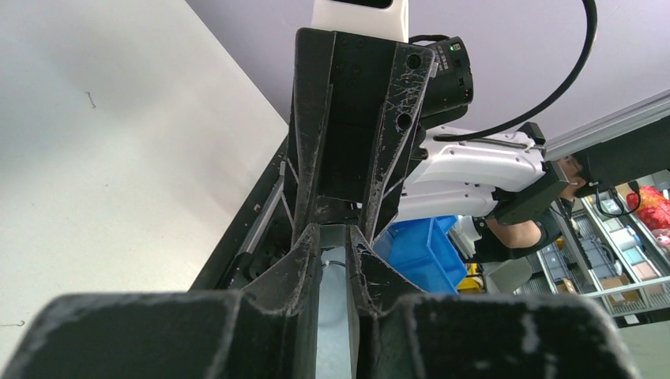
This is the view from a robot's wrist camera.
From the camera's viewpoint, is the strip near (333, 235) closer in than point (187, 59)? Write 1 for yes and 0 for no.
1
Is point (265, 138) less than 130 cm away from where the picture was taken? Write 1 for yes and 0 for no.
1
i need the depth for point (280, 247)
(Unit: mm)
Roughly 511 mm.
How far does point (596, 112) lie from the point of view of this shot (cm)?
Roughly 65.0 cm from the viewpoint.
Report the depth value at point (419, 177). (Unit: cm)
36.5 cm from the camera.
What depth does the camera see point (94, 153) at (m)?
Close to 0.359 m.
